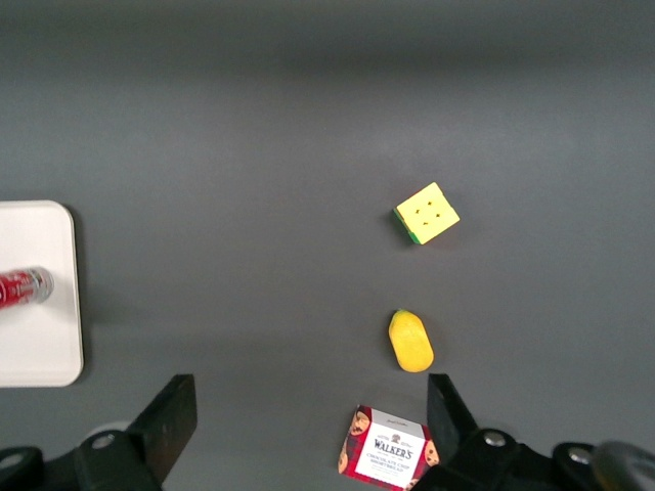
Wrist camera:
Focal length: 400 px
I need the actual distance from the tray at column 45, row 347 to the bottle at column 20, row 286, not the on-screen one.
Answer: Approx. 109 mm.
The bottle at column 20, row 286 — depth?
Answer: Approx. 515 mm.
Looking at this photo, what's the depth of the tray at column 45, row 347?
Answer: Approx. 570 mm.
Compute the depth of the spot at pixel column 427, row 87 in camera coordinates.
Answer: Approx. 529 mm.
